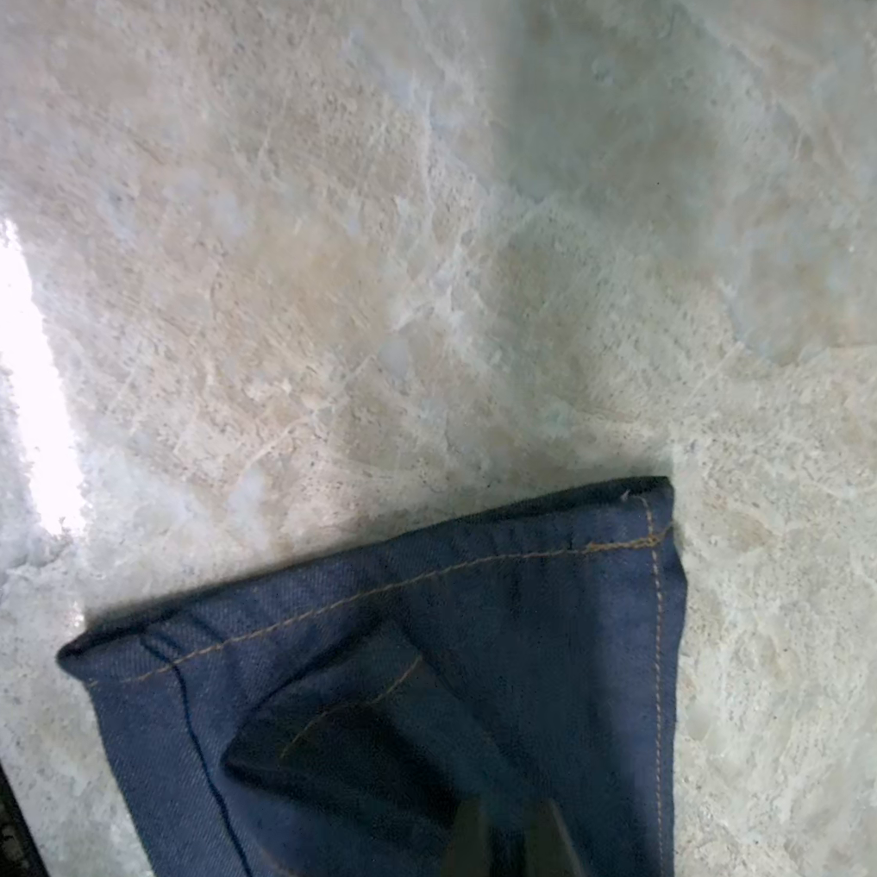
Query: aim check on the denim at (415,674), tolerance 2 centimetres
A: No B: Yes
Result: A
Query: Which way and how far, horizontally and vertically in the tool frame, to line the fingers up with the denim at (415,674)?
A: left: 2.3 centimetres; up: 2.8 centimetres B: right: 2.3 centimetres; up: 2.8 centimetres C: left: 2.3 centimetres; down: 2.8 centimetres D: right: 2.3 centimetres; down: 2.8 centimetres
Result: C
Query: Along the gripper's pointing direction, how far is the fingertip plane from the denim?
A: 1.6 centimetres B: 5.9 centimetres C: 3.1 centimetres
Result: B
